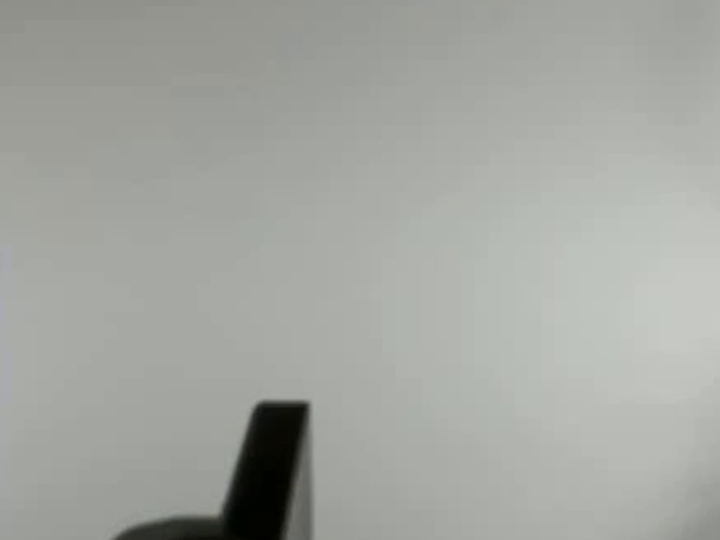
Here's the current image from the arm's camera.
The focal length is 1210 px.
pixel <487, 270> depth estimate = 46cm
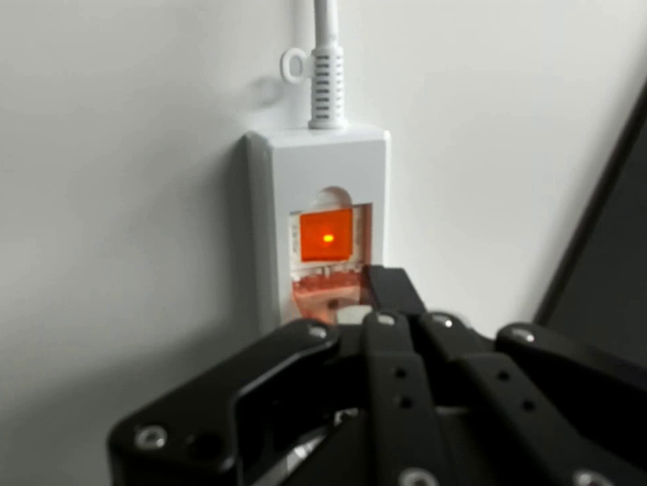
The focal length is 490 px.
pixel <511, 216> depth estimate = 26cm
